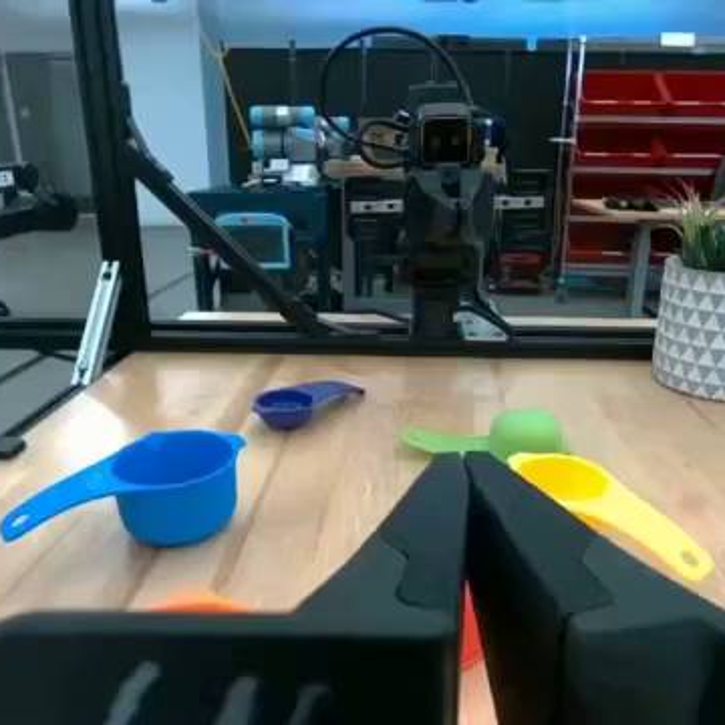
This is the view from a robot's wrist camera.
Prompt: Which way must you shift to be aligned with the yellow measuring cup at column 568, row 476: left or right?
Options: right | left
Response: right

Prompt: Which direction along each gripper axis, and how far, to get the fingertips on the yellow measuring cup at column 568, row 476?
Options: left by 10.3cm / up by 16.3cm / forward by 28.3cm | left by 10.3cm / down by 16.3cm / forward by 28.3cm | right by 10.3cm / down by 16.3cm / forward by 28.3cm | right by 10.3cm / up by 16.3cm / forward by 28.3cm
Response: right by 10.3cm / down by 16.3cm / forward by 28.3cm

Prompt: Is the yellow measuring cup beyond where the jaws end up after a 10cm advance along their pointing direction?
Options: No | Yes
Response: Yes

